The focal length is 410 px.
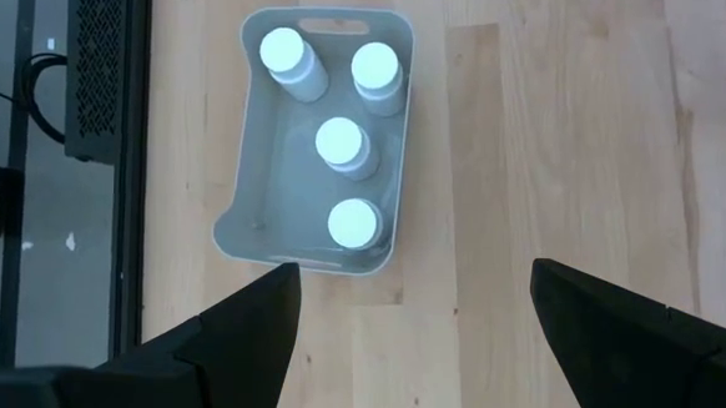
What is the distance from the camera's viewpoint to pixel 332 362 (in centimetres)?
35.9

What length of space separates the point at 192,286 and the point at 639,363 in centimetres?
38.7

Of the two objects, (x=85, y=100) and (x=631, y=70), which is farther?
(x=85, y=100)

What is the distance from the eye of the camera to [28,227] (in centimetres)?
141.8

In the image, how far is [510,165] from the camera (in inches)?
13.70

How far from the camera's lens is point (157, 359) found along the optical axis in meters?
0.060

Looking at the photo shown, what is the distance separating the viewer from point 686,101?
1.074ft

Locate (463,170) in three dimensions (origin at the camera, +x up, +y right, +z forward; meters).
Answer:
(0.030, 0.089, 0.355)

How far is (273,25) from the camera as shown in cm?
32.2

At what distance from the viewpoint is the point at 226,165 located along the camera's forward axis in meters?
0.394

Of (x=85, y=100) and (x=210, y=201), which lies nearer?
(x=210, y=201)

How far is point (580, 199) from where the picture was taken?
33.5 centimetres

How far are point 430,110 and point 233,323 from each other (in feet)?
1.061

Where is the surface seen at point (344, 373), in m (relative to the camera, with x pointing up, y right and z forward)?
(-0.150, -0.016, 0.356)

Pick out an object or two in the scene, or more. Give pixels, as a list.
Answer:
- basket (317, 137)

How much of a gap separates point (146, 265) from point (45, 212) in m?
1.346

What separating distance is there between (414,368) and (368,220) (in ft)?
0.485

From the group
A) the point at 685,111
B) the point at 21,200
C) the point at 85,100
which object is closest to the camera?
the point at 685,111
